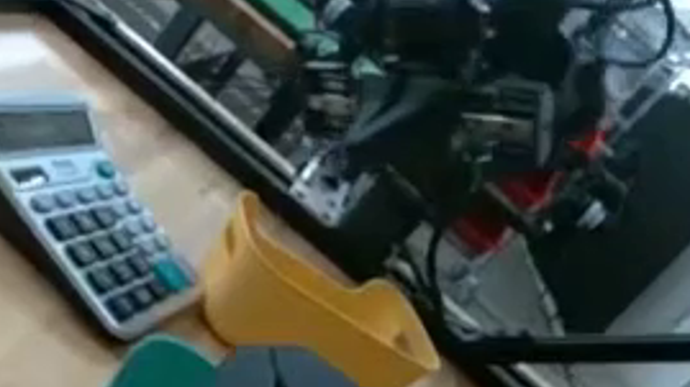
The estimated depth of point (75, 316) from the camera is 39.9 cm.
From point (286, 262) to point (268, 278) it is 7.0 cm.
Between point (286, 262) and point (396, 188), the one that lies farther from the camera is point (396, 188).
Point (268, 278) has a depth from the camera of 48.9 cm.
